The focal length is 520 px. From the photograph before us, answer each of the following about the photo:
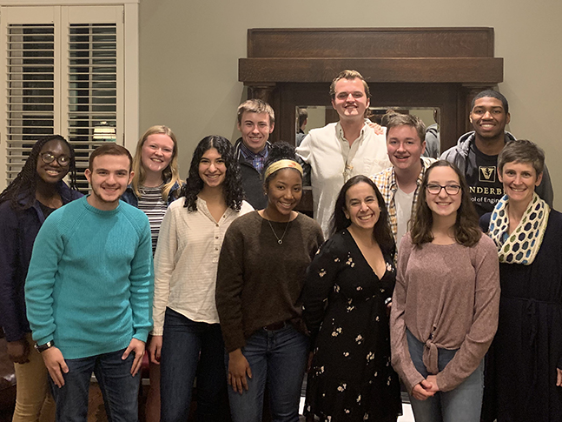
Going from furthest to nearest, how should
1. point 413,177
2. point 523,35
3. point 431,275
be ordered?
point 523,35, point 413,177, point 431,275

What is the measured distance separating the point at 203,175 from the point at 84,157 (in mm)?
1834

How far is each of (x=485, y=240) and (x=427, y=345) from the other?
1.37 feet

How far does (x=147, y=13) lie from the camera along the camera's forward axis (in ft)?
11.5

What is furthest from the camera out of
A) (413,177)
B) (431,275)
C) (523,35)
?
(523,35)

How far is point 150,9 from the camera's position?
3.49 meters

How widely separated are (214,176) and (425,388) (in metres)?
1.10

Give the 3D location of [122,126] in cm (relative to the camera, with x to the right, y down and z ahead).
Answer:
(-107, -57, 356)

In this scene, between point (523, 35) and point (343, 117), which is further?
point (523, 35)

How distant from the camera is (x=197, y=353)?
6.73 ft

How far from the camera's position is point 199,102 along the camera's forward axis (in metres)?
3.49

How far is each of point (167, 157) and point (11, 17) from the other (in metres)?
2.07

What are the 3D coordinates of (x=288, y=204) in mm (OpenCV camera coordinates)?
(29, -22, 1931)

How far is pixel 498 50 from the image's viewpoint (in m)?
3.27

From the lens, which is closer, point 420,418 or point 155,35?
point 420,418

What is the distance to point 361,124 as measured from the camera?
250 cm

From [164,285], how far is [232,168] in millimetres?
534

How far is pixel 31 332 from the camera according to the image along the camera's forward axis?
2.03m

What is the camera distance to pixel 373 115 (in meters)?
3.42

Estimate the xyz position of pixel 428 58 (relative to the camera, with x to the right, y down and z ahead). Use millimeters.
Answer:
(913, -940, 3211)

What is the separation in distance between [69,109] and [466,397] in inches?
120

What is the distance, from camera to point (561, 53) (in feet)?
10.7

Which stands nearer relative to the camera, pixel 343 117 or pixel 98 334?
pixel 98 334
